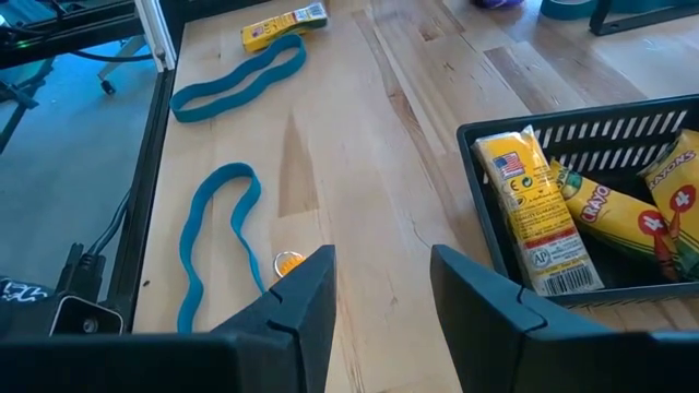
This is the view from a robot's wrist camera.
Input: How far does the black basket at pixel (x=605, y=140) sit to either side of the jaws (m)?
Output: I'd say 0.144 meters to the right.
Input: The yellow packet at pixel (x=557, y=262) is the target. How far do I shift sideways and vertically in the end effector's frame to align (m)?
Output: You'd move 0.094 meters to the right and 0.041 meters down.
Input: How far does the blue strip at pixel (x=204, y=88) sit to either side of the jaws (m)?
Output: I'd say 0.166 meters to the left.
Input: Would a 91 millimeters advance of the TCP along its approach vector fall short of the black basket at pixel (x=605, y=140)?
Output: yep
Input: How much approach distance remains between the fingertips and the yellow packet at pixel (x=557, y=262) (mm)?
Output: About 63 millimeters along the axis.
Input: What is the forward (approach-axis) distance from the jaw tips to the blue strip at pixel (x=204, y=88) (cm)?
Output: Still 28.0 centimeters.
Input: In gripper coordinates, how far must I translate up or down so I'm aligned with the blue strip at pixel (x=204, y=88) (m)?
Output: The up/down offset of the blue strip at pixel (x=204, y=88) from the tool axis, in the gripper's frame, is 0.032 meters up.
